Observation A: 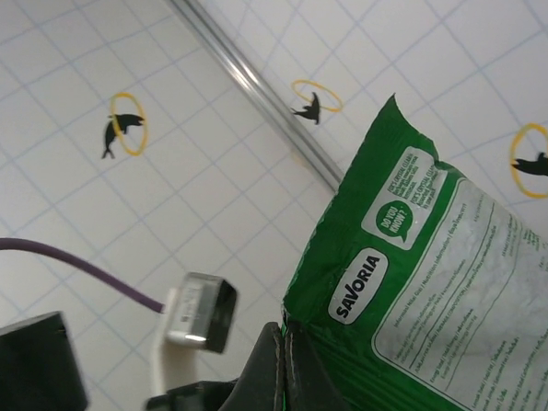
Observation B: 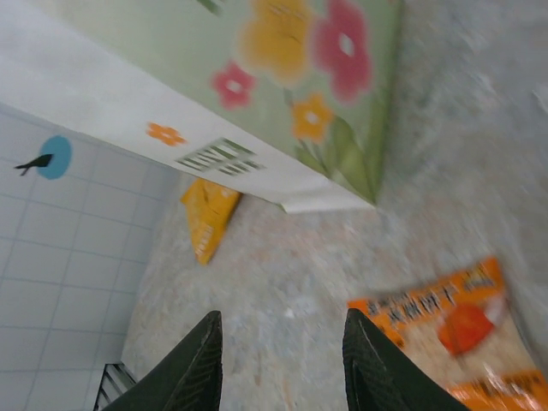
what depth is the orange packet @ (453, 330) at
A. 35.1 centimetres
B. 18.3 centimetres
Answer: B
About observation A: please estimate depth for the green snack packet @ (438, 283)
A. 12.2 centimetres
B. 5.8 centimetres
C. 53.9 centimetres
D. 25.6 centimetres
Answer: A
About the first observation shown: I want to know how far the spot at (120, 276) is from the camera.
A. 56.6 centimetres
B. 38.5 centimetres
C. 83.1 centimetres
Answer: A
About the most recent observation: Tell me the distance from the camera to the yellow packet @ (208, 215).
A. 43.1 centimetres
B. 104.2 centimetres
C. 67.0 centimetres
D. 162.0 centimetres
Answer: A
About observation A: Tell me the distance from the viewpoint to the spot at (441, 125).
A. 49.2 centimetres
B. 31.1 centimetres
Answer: A
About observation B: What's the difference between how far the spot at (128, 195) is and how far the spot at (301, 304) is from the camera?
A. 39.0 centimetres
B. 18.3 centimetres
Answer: A
